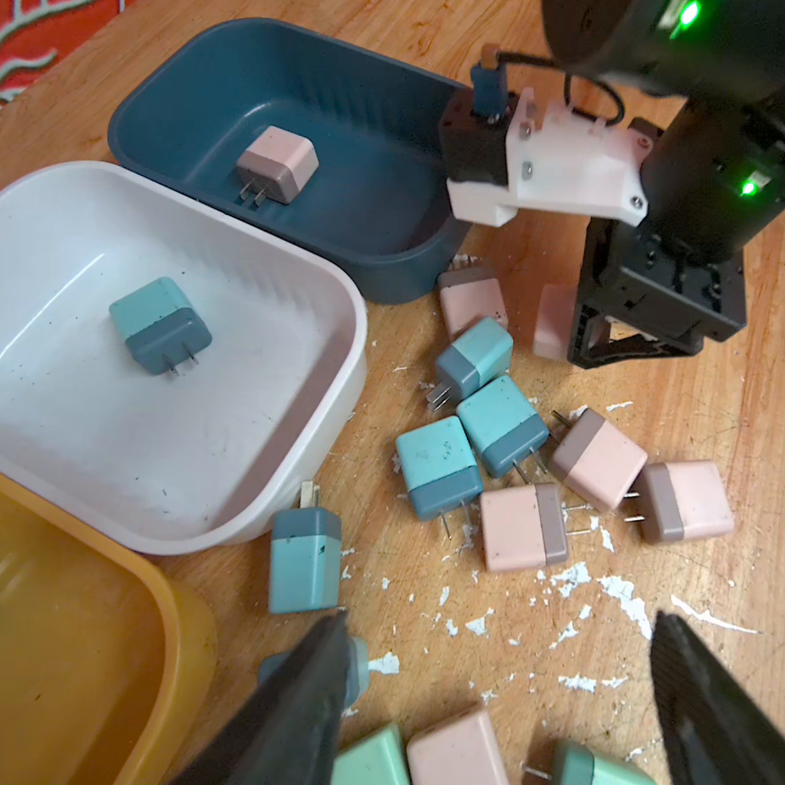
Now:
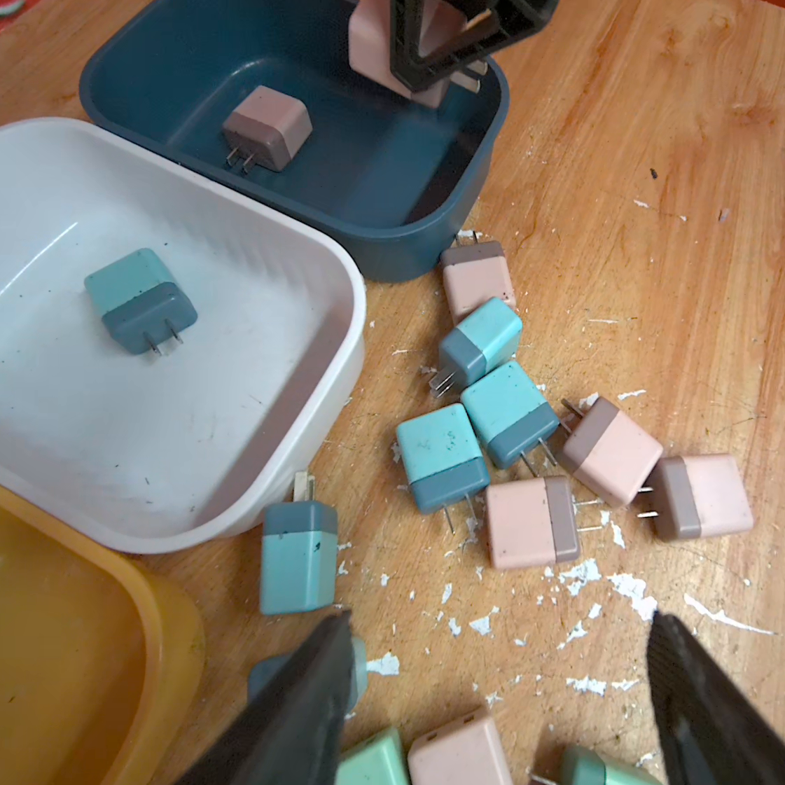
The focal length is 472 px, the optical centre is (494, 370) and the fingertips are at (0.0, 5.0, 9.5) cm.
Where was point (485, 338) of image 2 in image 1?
[479, 354]
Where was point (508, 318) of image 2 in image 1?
[500, 335]
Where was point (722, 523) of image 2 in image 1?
[704, 526]
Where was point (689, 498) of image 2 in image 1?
[672, 502]
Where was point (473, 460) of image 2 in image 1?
[467, 468]
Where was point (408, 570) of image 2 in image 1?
[408, 574]
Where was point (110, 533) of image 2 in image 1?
[132, 536]
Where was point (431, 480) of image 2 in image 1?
[428, 487]
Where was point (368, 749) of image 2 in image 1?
[369, 743]
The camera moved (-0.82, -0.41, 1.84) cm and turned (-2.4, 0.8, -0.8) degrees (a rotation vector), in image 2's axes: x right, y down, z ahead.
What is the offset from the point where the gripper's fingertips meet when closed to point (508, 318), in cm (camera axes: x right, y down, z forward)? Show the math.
In image 1: (500, 335)
Lens distortion: small
Without the rotation = (500, 335) rotated by (2.4, -0.8, 0.8) degrees = (494, 315)
Shift in x = 494 - 508 = -14 px
Pixels from centre = 494 - 494 = 0 px
Depth = (focal length * move right - pixels from centre * move ahead) / shift = (472 * (-0.82) - 0 * 1.84) / (-14) = (-387.04 - 0) / (-14) = -387.04 / (-14) = 27.6 cm
Right of the camera ~ 0.8 cm
Down from the camera ~ -2.8 cm
Offset = (right, down, depth) - fingertips = (0.8, -2.8, 27.6) - (0.0, 5.0, 9.5) = (0.8, -7.8, 18.1) cm
Between the fingers? no
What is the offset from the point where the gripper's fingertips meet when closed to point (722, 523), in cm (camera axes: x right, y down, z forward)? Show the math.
In image 1: (704, 526)
Lens distortion: small
Without the rotation = (704, 526) rotated by (2.4, -0.8, 0.8) degrees = (691, 506)
Shift in x = 691 - 722 = -31 px
Pixels from centre = 691 - 494 = 197 px
Depth = (focal length * move right - pixels from centre * move ahead) / shift = (472 * (-0.82) - 197 * 1.84) / (-31) = (-387.04 - 362.48) / (-31) = -749.52 / (-31) = 24.2 cm
Right of the camera ~ 11.7 cm
Down from the camera ~ 7.4 cm
Offset = (right, down, depth) - fingertips = (11.7, 7.4, 24.2) - (0.0, 5.0, 9.5) = (11.7, 2.4, 14.7) cm
Between the fingers? no
